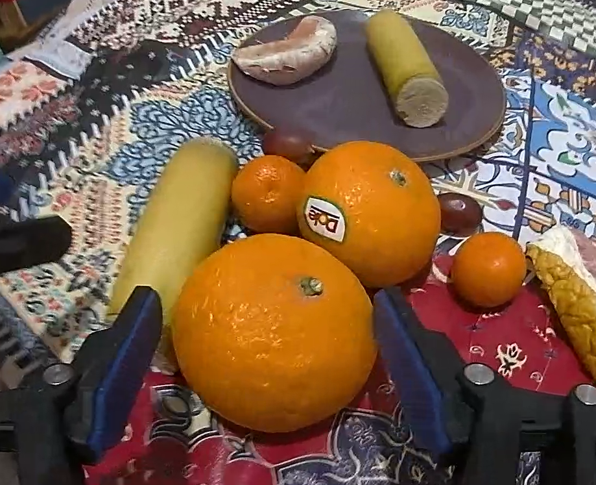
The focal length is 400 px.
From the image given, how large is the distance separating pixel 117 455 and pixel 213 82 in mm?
246

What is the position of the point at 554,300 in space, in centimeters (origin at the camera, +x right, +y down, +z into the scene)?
(11.1, 2.8, 14.8)

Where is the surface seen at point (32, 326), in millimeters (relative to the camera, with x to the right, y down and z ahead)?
(-120, 42, 153)

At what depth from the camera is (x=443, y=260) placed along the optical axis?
0.576 feet

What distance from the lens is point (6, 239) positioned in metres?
0.111

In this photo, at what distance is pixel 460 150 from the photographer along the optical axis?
7.92 inches

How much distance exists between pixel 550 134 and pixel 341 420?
222mm

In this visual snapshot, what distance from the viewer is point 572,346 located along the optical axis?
0.142m

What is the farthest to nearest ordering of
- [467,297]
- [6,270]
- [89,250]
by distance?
[89,250] > [467,297] > [6,270]

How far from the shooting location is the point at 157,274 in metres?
0.143

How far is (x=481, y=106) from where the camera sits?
23.3 cm

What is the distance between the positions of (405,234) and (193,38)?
25.8 centimetres

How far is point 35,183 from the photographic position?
0.208 m

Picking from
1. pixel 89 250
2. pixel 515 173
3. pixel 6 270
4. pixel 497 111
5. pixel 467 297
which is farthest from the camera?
pixel 497 111

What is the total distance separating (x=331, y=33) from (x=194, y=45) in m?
0.110

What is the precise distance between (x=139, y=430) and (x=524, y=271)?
0.163 meters

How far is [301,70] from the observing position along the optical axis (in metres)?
0.252

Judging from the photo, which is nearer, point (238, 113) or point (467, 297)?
point (467, 297)

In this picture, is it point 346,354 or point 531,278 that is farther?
point 531,278

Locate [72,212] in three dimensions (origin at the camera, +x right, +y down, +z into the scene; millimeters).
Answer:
(-122, -14, 194)

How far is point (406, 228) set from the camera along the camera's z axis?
5.64 inches

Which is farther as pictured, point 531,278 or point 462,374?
point 531,278

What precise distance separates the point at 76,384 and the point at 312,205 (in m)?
0.102
